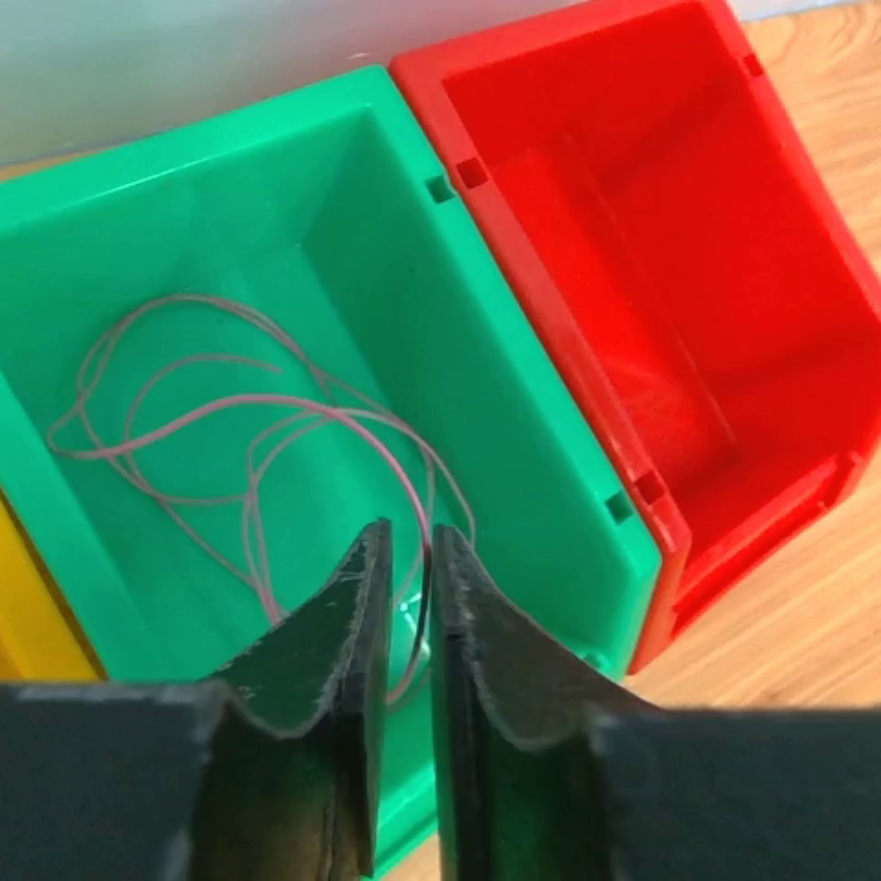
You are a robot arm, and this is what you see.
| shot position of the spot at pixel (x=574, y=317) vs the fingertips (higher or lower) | Higher |
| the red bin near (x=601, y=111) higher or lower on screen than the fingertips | Higher |
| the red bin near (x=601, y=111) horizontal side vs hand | Right |
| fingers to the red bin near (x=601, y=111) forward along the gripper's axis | 18.6 centimeters |
